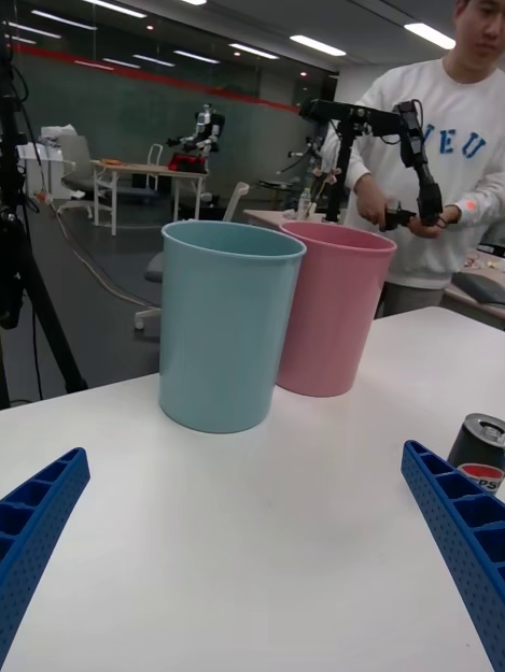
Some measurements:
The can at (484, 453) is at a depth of 36.8 cm.
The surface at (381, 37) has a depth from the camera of 457.9 cm.
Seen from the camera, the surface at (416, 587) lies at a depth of 34.1 cm.
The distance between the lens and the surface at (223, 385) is 43.0 cm.
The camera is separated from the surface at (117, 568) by 30.6 cm.
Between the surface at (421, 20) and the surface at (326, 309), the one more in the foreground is the surface at (326, 309).
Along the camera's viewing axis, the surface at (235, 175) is 540.6 cm out.
